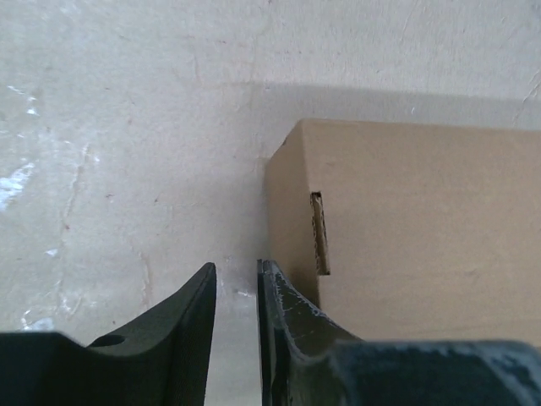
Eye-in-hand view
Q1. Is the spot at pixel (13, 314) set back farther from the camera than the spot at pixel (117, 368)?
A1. yes

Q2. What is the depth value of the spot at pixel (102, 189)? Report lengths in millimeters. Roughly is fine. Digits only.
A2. 169

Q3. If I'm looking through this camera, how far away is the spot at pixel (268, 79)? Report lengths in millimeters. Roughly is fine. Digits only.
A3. 180

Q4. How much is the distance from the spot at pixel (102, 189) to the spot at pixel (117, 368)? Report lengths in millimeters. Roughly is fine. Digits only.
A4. 142

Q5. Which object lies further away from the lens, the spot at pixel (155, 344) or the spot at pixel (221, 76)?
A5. spot at pixel (221, 76)

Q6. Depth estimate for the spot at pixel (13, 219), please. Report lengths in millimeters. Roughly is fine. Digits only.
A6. 161

